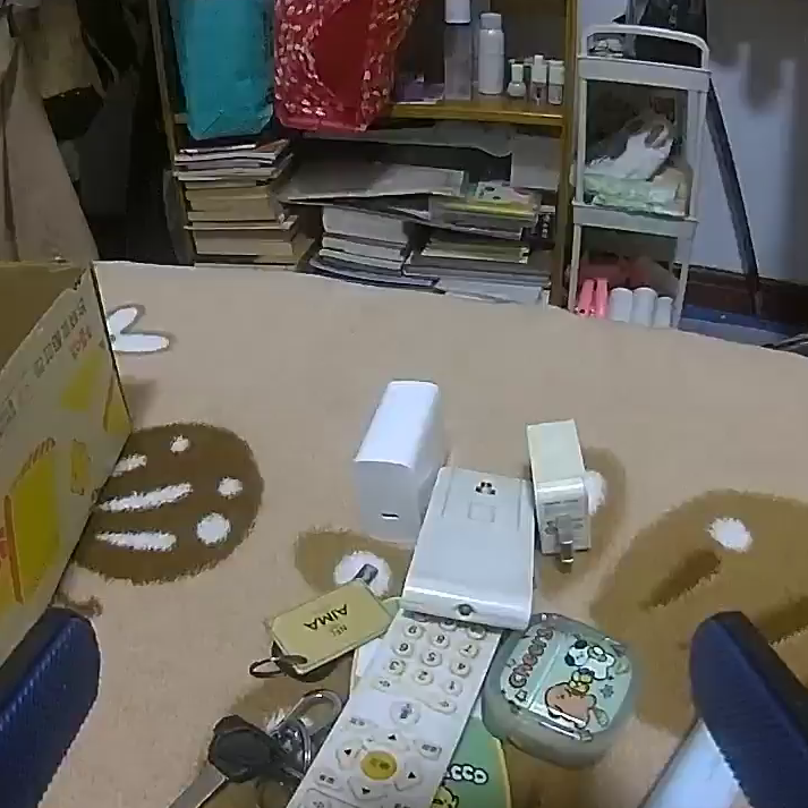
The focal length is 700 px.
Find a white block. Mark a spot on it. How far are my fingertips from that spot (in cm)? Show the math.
Where the fingertips would meet: pixel (397, 607), depth ≈ 12.9 cm
White block: pixel (404, 470), depth ≈ 30.3 cm
Forward = object depth - fingertip depth = 30.3 - 12.9 = 17.4 cm
Right of the fingertips ≈ 0.4 cm
Down from the fingertips ≈ -1.2 cm
Distance = √(forward² + right² + down²) = √(17.4² + 0.4² + (-1.2)²) = 17.4 cm
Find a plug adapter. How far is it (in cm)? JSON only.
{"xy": [562, 487], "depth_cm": 29.3}
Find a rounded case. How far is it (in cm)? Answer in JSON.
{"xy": [562, 694], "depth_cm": 23.2}
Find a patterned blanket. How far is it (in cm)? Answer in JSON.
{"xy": [794, 453], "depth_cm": 35.7}
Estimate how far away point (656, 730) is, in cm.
23.9
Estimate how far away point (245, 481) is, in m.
0.355
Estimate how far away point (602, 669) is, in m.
0.240
